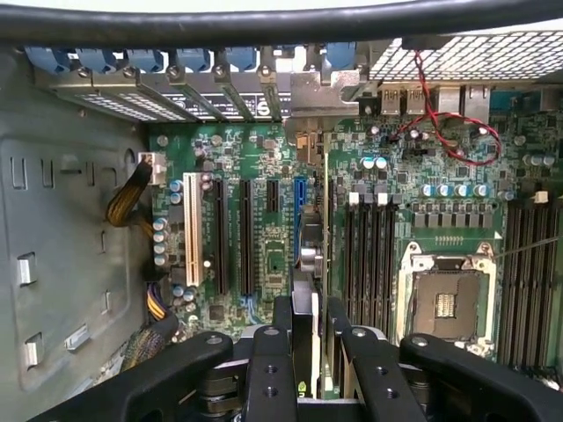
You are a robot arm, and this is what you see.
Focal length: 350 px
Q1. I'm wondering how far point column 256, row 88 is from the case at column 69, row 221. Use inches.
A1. approximately 4.8 inches

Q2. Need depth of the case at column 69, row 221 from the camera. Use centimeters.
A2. approximately 18.4 centimeters

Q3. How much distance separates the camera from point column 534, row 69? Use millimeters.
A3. approximately 196 millimeters

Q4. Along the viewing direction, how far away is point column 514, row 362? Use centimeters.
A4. approximately 27.2 centimeters

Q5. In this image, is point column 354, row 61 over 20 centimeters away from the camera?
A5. no

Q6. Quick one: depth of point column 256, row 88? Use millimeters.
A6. approximately 173 millimeters

